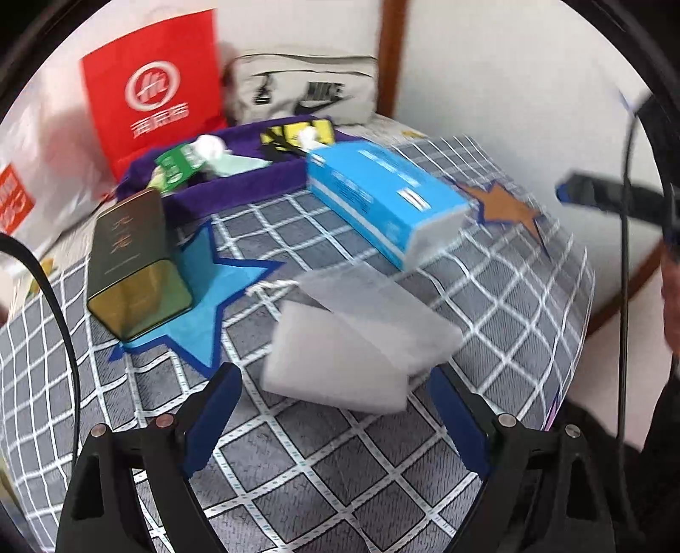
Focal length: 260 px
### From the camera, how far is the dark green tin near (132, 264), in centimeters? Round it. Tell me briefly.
The camera sees the dark green tin near (132, 264) at a depth of 14 centimeters.

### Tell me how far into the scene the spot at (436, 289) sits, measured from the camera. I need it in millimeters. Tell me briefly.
The spot at (436, 289) appears at a camera distance of 216 millimeters.

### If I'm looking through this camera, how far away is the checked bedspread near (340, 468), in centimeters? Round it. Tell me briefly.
The checked bedspread near (340, 468) lies at roughly 13 centimeters from the camera.

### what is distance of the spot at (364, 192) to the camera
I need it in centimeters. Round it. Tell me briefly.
From the viewpoint of this photo, the spot at (364, 192) is 21 centimeters away.

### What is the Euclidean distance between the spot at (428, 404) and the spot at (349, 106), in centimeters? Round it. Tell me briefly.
The spot at (428, 404) and the spot at (349, 106) are 54 centimeters apart.

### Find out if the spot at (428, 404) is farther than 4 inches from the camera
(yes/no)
Yes

